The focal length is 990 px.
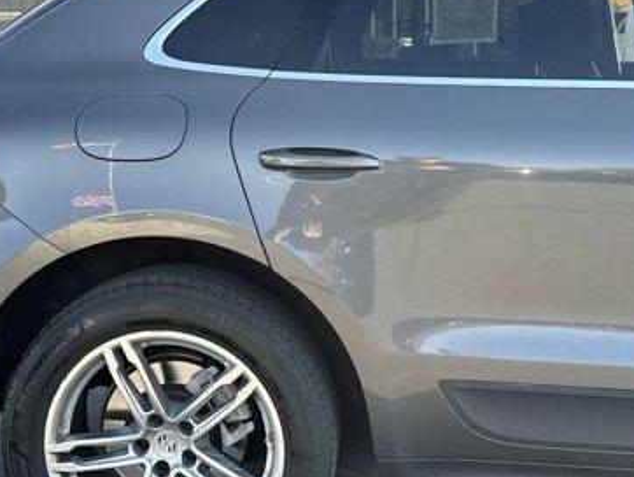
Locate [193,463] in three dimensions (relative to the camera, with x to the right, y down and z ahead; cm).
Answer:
(-32, 57, 253)

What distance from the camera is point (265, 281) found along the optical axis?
2447 mm

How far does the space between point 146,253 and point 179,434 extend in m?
0.47

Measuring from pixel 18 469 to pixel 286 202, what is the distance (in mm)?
978

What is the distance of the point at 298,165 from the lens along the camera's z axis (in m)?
2.32

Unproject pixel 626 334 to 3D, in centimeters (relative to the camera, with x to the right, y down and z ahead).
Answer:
(70, 22, 230)

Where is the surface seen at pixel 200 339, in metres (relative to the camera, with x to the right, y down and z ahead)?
(-0.28, 0.24, 2.40)

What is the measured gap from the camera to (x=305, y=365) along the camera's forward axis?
239 centimetres

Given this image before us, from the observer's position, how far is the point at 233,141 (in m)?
2.34

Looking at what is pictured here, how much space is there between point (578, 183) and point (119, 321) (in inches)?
44.2

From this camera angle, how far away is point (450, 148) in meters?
2.30

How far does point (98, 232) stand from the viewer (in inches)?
93.3

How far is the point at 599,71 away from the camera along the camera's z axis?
2362 mm

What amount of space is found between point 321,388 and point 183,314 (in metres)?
0.38

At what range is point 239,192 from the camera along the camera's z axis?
7.64 feet

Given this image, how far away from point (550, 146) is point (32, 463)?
58.7 inches

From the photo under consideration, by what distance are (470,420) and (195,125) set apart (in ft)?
3.16

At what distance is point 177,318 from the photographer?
237 centimetres
